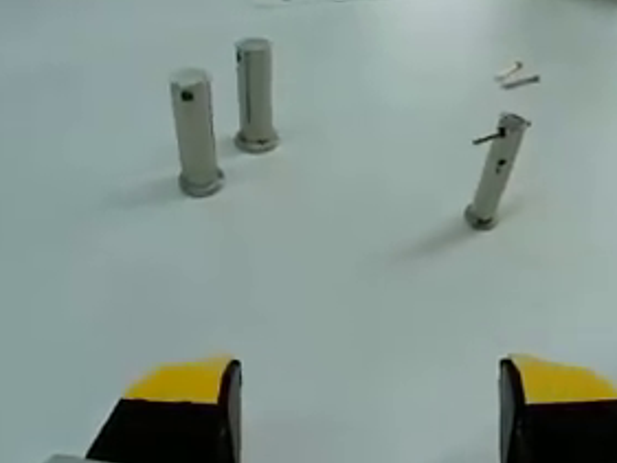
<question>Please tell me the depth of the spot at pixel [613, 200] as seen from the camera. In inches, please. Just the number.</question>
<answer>9.9</answer>
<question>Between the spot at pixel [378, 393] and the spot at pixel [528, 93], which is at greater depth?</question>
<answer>spot at pixel [528, 93]</answer>
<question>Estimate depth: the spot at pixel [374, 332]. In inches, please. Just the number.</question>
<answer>7.4</answer>
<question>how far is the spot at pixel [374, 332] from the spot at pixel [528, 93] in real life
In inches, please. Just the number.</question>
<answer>10.8</answer>
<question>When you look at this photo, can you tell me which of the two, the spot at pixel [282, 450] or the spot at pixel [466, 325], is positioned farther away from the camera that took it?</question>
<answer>spot at pixel [466, 325]</answer>
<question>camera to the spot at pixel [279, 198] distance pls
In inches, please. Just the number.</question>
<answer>9.7</answer>
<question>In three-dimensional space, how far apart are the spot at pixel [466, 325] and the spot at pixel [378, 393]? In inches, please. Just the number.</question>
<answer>2.0</answer>
